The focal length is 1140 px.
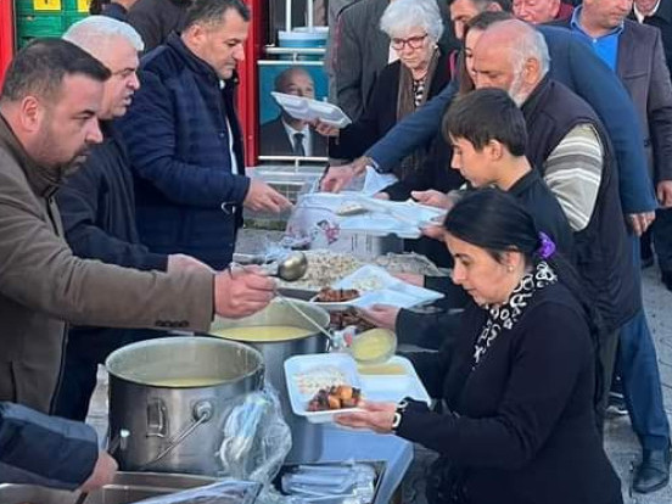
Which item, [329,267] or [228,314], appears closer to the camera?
[228,314]

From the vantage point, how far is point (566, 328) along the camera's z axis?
2753mm

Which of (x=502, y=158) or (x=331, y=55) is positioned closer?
(x=502, y=158)

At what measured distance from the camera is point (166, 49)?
4.39 m

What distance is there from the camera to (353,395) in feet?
9.21

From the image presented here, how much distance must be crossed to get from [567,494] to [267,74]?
6307mm

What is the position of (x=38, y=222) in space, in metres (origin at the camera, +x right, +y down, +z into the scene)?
(-0.67, -0.07, 2.57)

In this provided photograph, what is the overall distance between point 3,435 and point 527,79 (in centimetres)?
231

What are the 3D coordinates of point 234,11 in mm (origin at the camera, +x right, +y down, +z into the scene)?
(-391, -924, 4382)

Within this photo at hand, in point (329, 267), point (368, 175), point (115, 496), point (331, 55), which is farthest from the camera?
point (331, 55)

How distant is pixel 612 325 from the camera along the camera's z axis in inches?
155

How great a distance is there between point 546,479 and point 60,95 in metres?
1.51

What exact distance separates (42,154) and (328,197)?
6.47 feet

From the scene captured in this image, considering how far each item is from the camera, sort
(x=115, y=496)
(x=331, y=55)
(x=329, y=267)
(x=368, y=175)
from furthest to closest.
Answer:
1. (x=331, y=55)
2. (x=368, y=175)
3. (x=329, y=267)
4. (x=115, y=496)

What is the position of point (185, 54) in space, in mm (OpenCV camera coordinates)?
(-578, -760, 4382)

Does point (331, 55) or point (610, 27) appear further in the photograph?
point (331, 55)

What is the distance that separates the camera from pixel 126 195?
12.4 ft

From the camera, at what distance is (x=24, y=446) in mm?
2121

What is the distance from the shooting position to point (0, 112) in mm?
2725

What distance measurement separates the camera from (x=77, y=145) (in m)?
2.72

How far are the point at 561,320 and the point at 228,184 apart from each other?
191cm

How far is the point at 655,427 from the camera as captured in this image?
4833 millimetres

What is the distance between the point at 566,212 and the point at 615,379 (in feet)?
6.23
